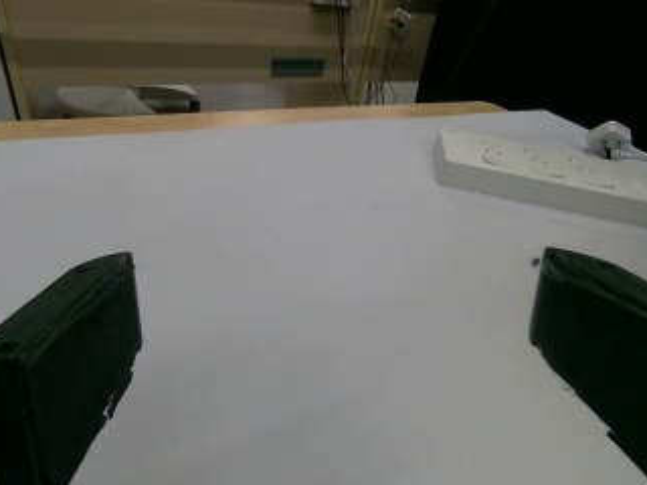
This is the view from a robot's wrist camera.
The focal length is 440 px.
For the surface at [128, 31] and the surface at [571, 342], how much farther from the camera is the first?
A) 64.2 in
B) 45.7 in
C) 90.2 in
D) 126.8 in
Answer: B
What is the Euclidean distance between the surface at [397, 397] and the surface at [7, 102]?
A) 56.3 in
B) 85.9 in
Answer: A
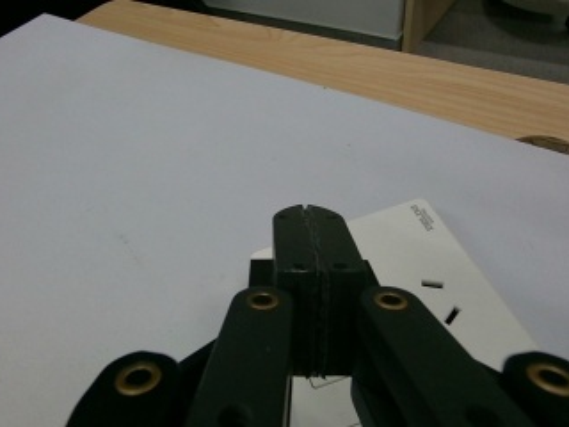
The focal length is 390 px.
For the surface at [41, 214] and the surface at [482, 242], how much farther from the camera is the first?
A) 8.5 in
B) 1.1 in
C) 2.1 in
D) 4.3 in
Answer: C
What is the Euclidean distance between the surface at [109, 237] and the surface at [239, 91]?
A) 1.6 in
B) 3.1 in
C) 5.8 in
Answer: C
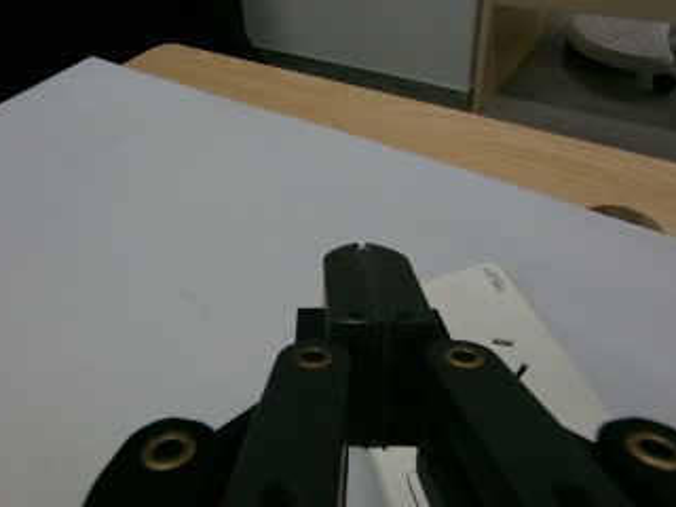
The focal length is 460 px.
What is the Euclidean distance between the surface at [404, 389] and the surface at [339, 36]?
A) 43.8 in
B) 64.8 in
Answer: B
